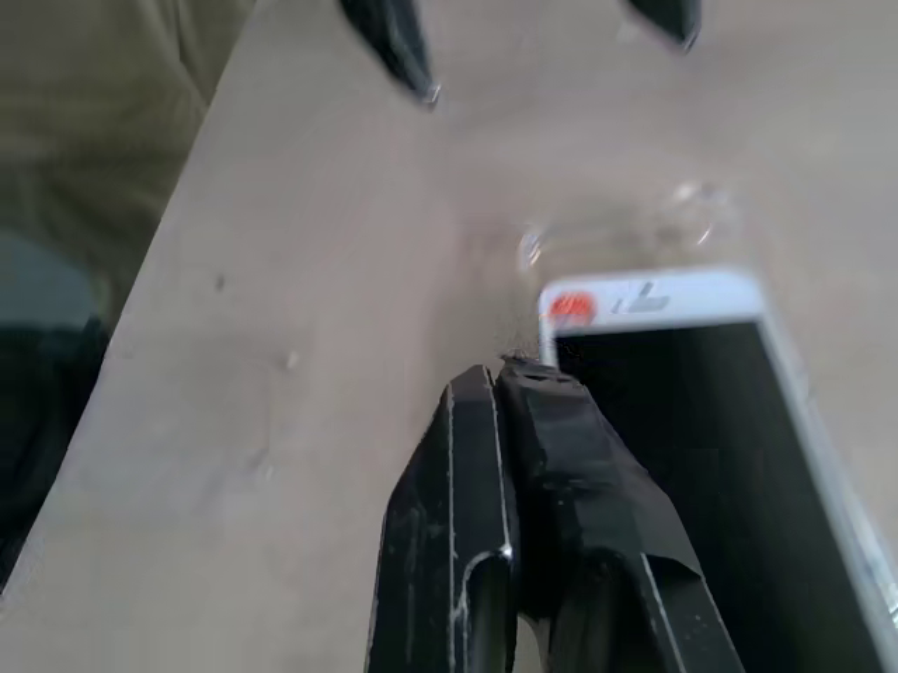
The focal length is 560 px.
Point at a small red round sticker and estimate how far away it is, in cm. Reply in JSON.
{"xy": [571, 307], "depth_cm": 13.8}
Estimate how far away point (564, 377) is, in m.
0.078
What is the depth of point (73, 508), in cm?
14.6
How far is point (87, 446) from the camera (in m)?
0.155
